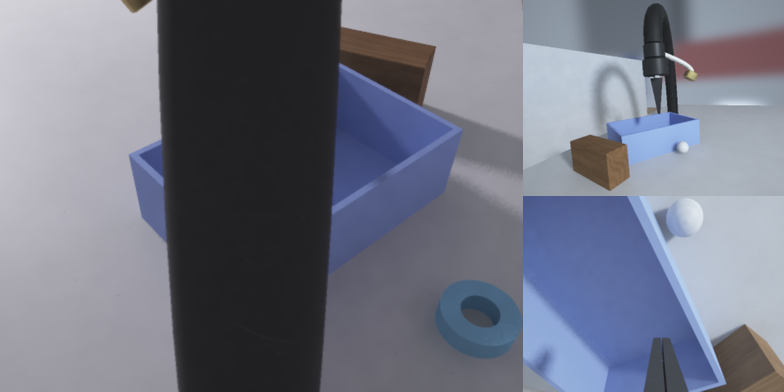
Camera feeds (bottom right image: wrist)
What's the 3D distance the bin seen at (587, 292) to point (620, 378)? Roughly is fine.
roughly 14 cm
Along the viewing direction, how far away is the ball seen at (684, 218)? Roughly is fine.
Roughly 17 cm.
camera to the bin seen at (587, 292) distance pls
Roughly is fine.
Somewhere near 24 cm.
